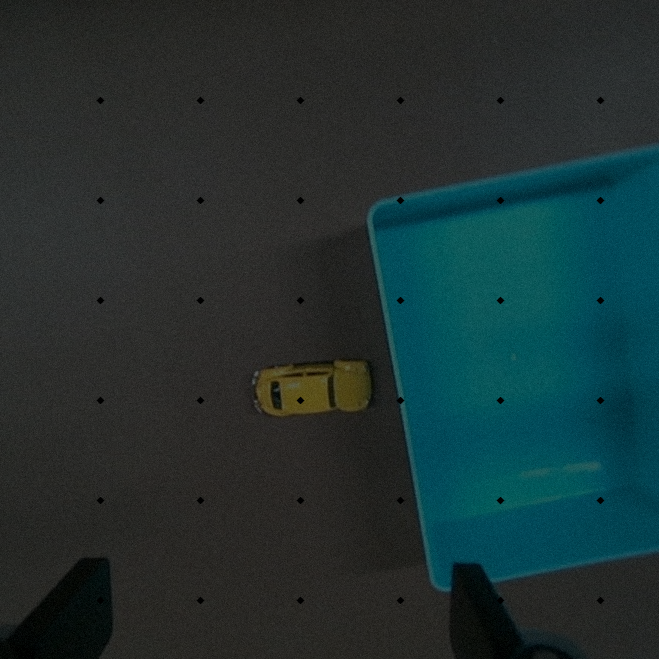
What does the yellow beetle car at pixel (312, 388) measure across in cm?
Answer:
4.5cm.
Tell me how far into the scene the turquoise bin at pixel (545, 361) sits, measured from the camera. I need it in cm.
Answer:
55.7cm.
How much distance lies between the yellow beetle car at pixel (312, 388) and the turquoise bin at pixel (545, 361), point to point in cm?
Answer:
22.7cm.
